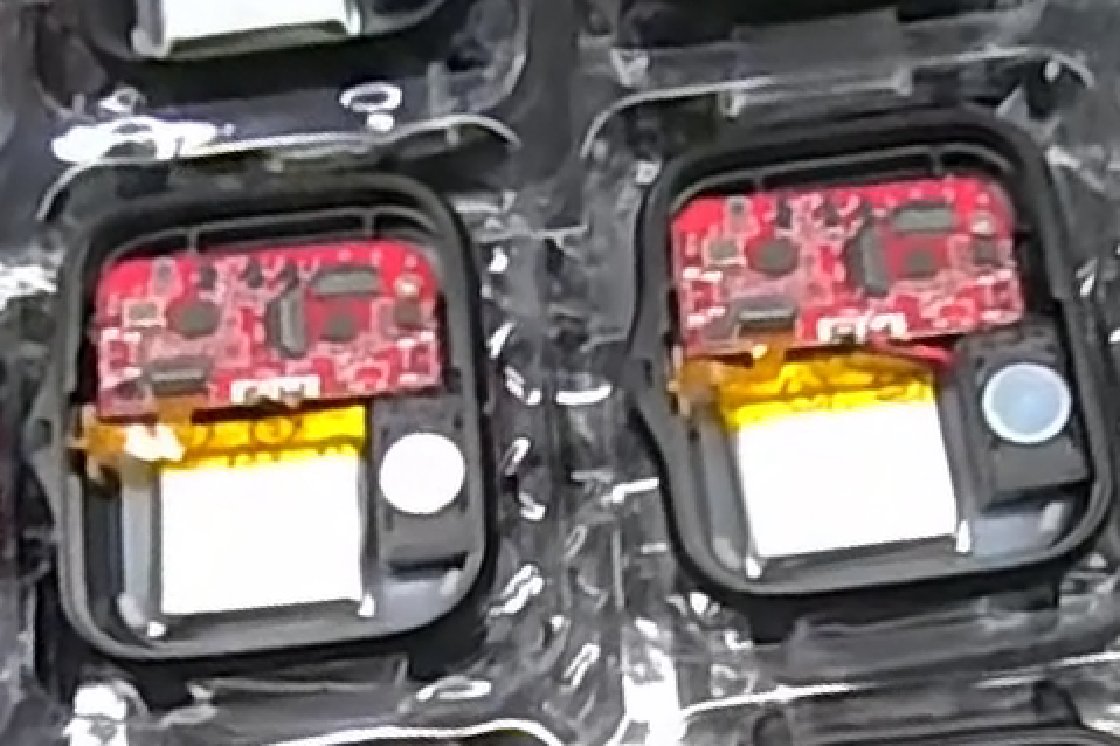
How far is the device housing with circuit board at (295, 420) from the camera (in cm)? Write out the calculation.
Opposite edges: (277, 181), (274, 657)
True size ≈ 4.2 cm
Size in pixels = √((277 - 274)² + (657 - 181)²) = 476 px
Focal length ≈ 1570 px
Distance from the camera = focal length · true size / size in pixels = 1570 · 4.2 / 476 = 13.9 cm
